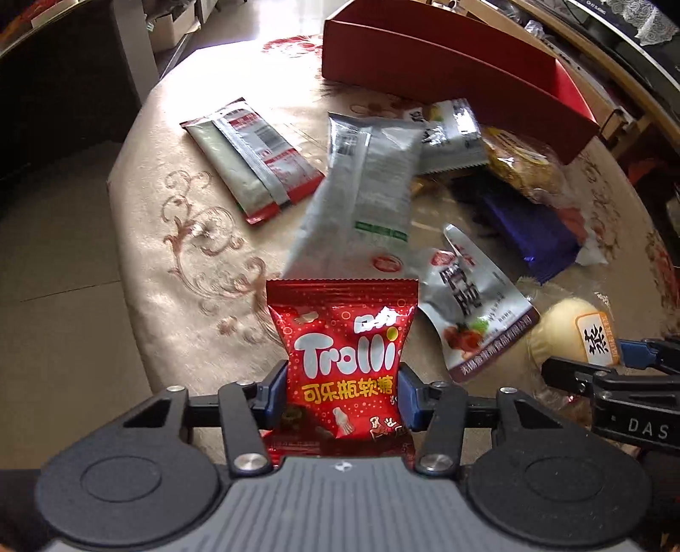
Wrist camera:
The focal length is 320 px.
distance camera to the surface at (186, 186) (cm) = 19.6
d(the surface at (529, 280), the surface at (555, 270)) (cm) = 2.2
foreground pick, the surface at (289, 449) vs the surface at (529, 280) = surface at (289, 449)
Euclidean distance the surface at (155, 159) to the surface at (535, 166) (cm) = 29.4
sensor-to-surface at (341, 425) distance (cm) = 12.5
